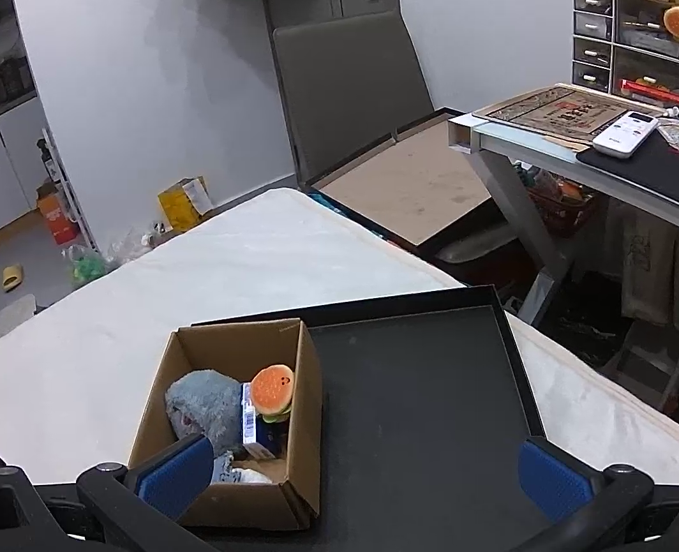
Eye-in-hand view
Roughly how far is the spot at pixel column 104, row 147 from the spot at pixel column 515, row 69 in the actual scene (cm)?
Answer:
140.5
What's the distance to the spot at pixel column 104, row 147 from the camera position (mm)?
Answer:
1570
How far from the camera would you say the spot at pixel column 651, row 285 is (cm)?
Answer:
69.4
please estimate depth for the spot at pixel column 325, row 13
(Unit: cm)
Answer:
139.9
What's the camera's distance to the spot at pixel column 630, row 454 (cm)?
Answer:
39.2
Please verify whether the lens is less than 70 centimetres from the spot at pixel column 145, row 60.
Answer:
no
